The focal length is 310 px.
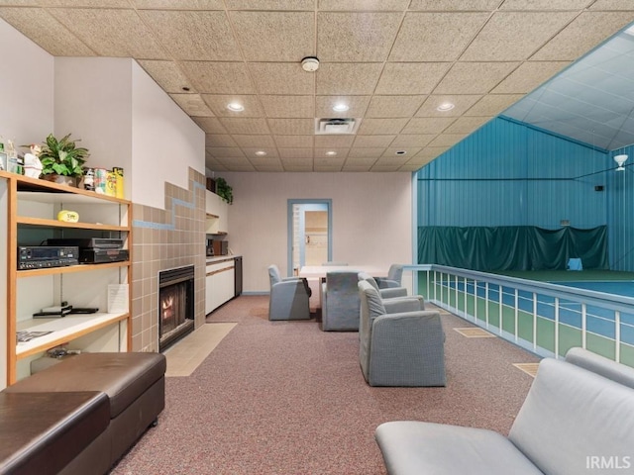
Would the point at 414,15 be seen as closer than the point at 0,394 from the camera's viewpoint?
No

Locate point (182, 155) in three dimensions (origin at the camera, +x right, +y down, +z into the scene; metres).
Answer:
(-1.65, -1.00, 3.82)

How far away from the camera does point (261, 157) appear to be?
5961mm

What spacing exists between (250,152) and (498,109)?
3892 mm

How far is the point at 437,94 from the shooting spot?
135 inches

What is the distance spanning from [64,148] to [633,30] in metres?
9.02

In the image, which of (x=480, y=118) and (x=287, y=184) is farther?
(x=287, y=184)

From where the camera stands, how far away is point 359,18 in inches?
88.6

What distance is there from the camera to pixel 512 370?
111 inches

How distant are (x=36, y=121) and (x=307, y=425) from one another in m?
3.17

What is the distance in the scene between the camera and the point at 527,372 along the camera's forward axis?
2779 mm

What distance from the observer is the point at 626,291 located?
7.19m

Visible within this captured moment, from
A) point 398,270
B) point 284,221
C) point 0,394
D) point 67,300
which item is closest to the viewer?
point 0,394

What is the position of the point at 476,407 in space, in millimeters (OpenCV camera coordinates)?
(1129, 1199, 2197)

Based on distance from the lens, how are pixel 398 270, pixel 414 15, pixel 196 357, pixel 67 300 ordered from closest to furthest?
pixel 414 15, pixel 67 300, pixel 196 357, pixel 398 270

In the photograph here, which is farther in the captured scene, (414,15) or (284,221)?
(284,221)

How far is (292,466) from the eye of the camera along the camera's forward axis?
162cm

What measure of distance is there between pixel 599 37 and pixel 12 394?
446 centimetres

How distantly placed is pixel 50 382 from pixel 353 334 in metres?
3.03

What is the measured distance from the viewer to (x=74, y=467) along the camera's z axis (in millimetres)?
1277

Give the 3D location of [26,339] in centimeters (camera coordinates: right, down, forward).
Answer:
(-178, 63, 191)

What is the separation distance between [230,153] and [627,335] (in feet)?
21.0

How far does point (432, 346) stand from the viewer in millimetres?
2508
